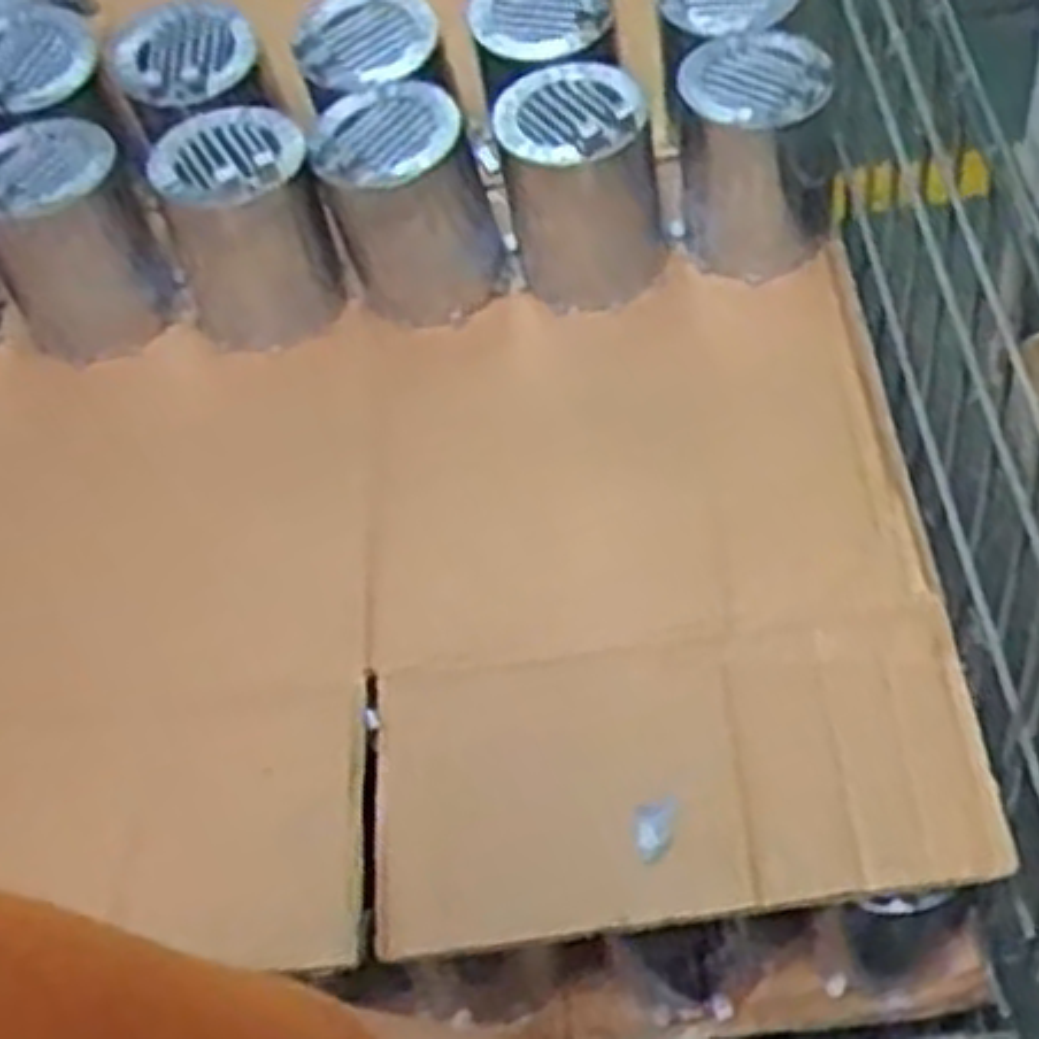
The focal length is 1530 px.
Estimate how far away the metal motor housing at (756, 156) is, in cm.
91.6
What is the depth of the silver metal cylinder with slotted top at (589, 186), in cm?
92.0
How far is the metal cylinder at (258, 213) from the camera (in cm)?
91.2
